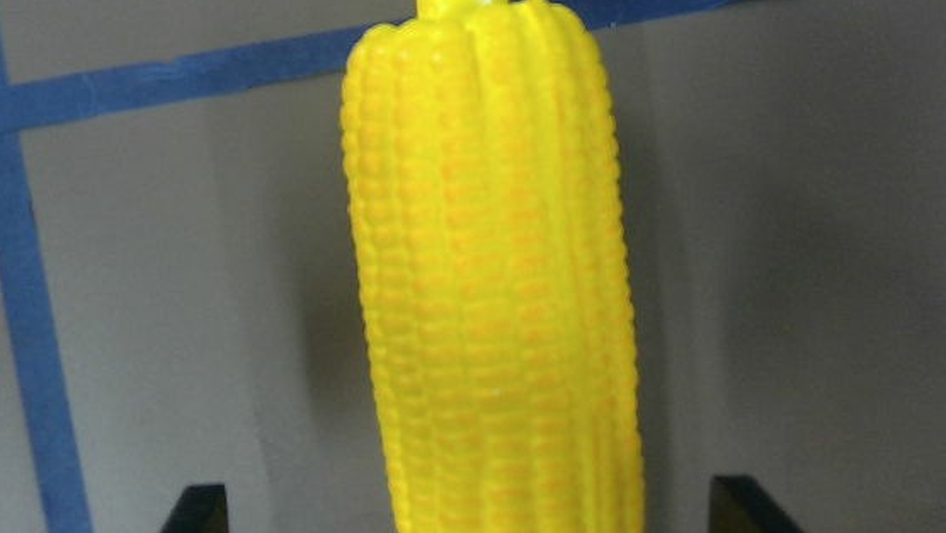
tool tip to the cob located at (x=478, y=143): 0.075 metres.
